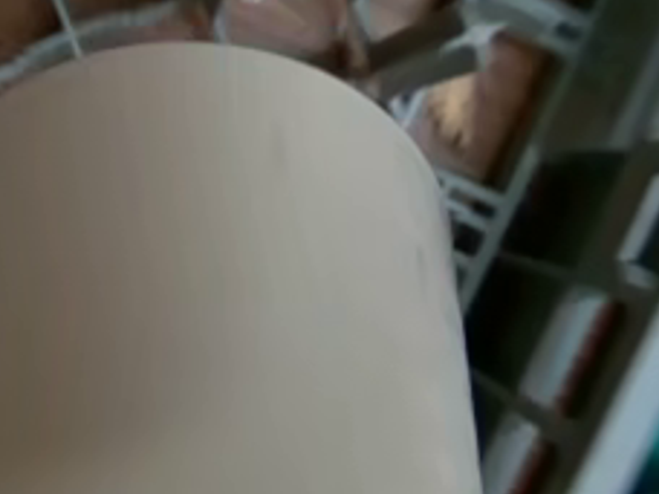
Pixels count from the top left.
### What distance is there between the surface at 484,400 and the cream cup at 163,385? Give it in m. No need to be exact.
0.18 m

### What distance is there between the surface at 513,59 and the surface at 65,423? Give it in m. No need to be exact.
0.23 m

### What distance is there between the surface at 273,316 and the surface at 625,117? Give it in m. No need to be exact.
0.17 m

### What distance is there between the surface at 406,154 and the surface at 244,486? Give it in m. No need to be exact.
0.05 m

